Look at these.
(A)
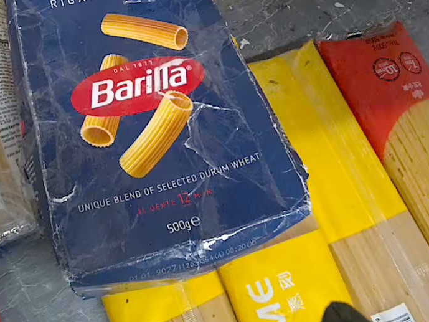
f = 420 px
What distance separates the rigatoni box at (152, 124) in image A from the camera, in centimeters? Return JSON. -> {"answer_cm": 25.7}
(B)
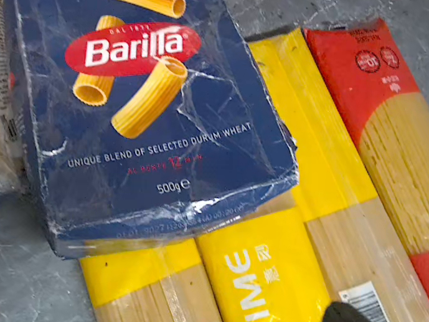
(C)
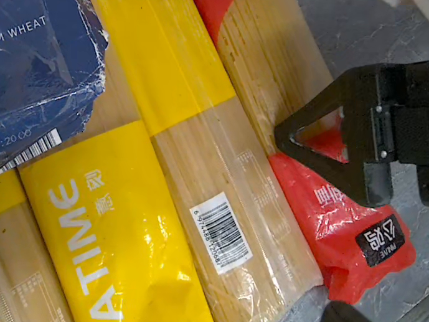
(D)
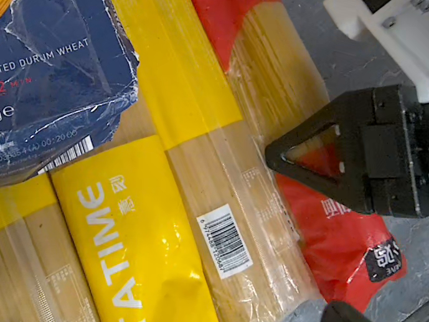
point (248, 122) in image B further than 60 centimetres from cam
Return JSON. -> {"answer": false}
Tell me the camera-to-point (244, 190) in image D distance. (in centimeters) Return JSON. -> {"answer_cm": 31.0}
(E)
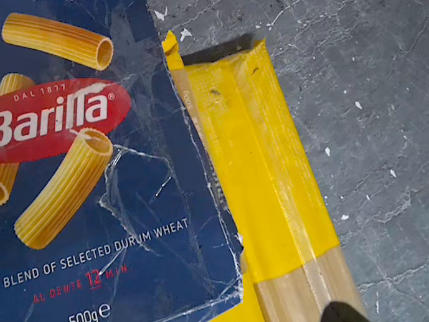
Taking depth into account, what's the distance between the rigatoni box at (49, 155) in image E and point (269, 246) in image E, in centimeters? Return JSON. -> {"answer_cm": 16.5}
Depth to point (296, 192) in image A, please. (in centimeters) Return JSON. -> {"answer_cm": 24.9}
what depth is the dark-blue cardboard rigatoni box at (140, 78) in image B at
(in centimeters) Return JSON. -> {"answer_cm": 25.1}
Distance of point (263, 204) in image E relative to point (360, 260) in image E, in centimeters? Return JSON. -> {"answer_cm": 10.1}
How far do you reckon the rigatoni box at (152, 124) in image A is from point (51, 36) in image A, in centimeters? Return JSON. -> {"answer_cm": 9.2}
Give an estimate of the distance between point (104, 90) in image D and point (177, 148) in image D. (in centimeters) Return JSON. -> {"answer_cm": 10.7}
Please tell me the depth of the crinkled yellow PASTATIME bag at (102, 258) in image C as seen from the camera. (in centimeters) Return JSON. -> {"answer_cm": 21.4}
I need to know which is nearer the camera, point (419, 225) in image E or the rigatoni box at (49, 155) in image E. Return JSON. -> {"answer": "rigatoni box at (49, 155) in image E"}
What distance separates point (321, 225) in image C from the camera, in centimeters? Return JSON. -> {"answer_cm": 30.2}
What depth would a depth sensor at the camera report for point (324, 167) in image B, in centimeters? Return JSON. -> {"answer_cm": 35.9}
